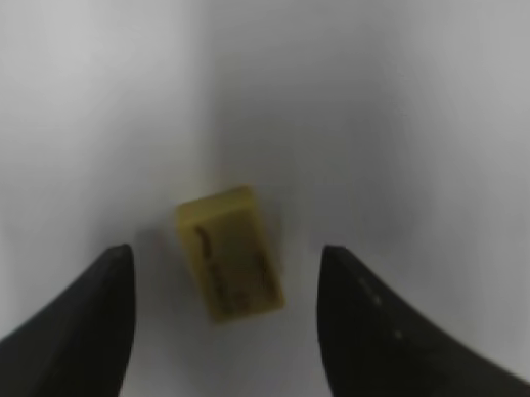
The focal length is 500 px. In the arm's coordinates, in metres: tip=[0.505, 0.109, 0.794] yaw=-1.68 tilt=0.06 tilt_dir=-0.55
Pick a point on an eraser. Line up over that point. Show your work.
Eraser: pixel (229, 255)
Spot straight below the gripper: (224, 274)
Offset right in the image ≈ 0.001 m
Offset up in the image ≈ 0.005 m
Image right, in the arm's axes = (cos(yaw), sin(yaw)) = (cos(-1.68), sin(-1.68)) = (-0.109, -0.994)
Image up, in the arm's axes = (-sin(yaw), cos(yaw)) = (0.994, -0.109)
Move = offset right * image right + offset up * image up = 0.001 * (-0.109, -0.994) + 0.005 * (0.994, -0.109) = (0.005, -0.002) m
Goal = tip + move = (0.505, 0.109) + (0.005, -0.002) = (0.510, 0.107) m
Length of the move = sqrt(0.005^2 + (-0.002)^2) = 0.005 m
Lined up to begin with (within 0.02 m)? 0.005 < 0.02, so yes
